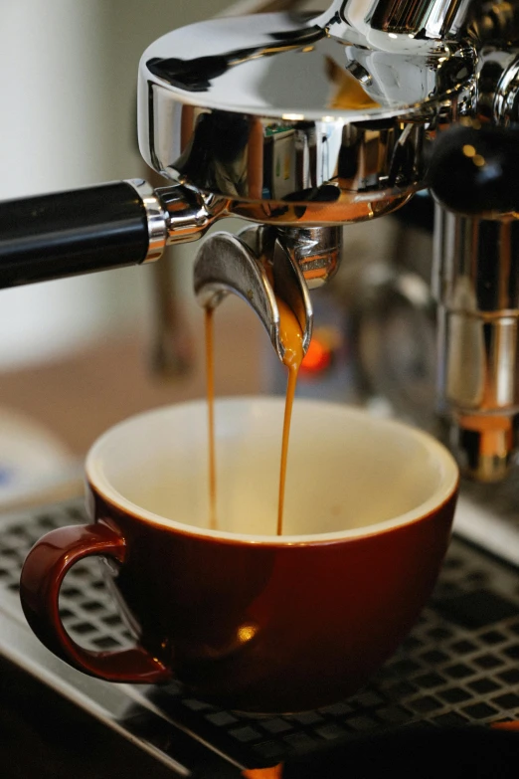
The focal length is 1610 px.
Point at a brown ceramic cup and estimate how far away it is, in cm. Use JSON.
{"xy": [251, 571], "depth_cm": 39.5}
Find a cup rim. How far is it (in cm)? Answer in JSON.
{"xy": [252, 538], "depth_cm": 39.4}
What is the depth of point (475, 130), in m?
0.407
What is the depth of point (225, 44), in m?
0.387
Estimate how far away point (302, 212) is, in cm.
37.0
